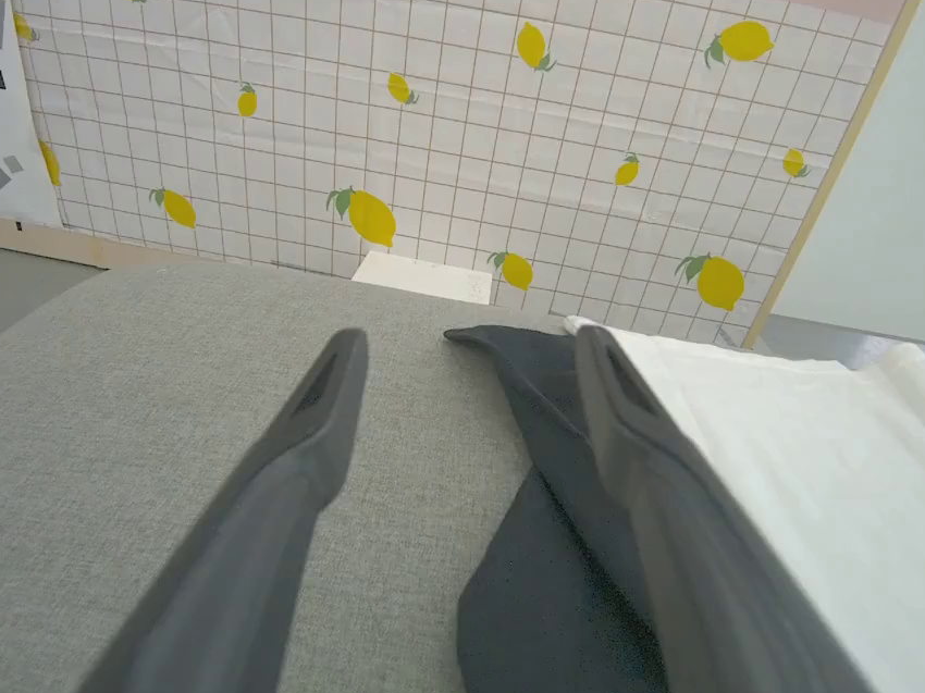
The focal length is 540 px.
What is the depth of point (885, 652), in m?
0.197
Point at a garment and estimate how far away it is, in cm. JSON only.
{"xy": [556, 642], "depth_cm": 18.9}
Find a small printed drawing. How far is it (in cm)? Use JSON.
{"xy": [372, 220], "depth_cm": 92.9}
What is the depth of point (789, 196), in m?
0.822
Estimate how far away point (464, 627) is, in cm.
19.2
